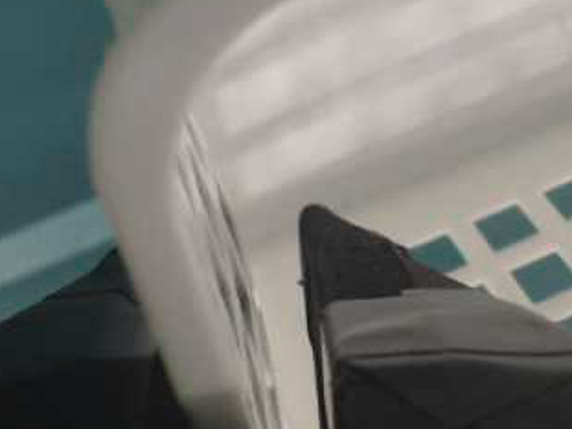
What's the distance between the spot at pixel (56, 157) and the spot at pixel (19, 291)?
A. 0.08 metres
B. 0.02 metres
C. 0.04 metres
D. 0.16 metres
C.
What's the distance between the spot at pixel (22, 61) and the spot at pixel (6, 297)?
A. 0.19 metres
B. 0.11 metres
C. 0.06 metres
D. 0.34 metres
C.
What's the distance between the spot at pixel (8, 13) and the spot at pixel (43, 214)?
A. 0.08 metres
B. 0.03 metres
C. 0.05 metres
C.
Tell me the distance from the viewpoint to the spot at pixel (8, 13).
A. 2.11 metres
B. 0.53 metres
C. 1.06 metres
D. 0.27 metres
D.
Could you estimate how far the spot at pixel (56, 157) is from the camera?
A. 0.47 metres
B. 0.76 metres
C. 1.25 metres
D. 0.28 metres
D.
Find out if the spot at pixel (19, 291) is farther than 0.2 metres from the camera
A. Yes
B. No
A.
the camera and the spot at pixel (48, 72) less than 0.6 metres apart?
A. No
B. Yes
B.
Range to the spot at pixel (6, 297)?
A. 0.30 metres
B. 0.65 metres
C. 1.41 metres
A.
